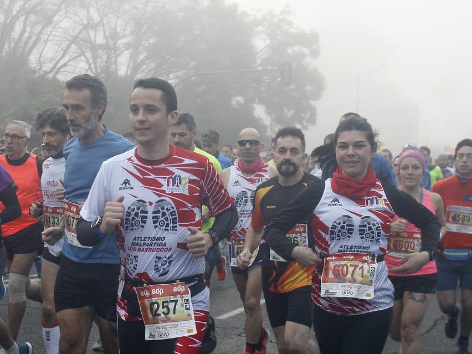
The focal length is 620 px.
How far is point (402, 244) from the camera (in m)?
5.133
